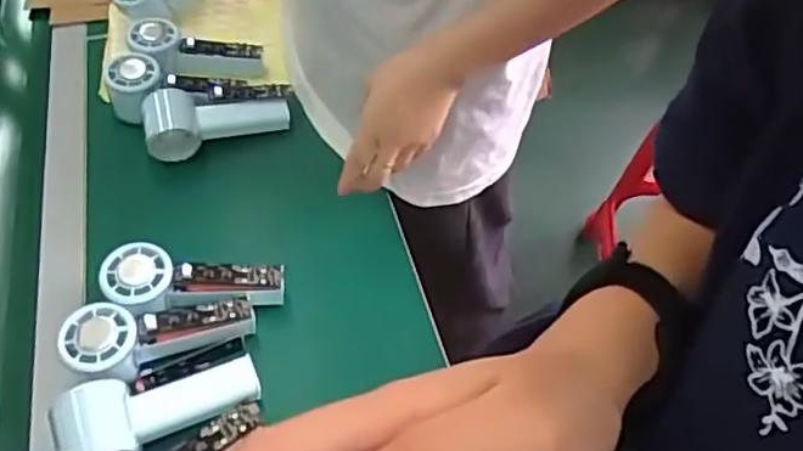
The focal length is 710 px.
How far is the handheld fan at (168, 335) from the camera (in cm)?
56.6
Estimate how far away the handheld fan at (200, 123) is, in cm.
72.9
